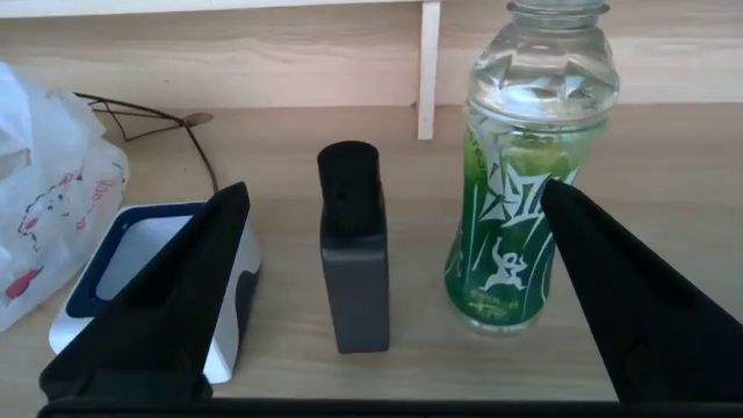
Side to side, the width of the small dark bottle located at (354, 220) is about 0.03 m.
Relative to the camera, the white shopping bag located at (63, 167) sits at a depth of 0.34 m.
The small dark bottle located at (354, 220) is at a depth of 0.19 m.
